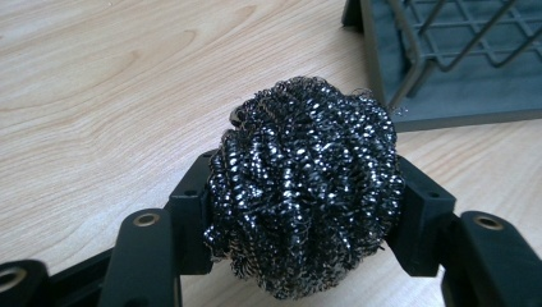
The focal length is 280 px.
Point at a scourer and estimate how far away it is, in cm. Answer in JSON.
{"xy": [307, 183], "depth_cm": 6.6}
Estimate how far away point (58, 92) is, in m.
0.173
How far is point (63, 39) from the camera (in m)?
0.191
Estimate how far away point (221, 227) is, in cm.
7.2
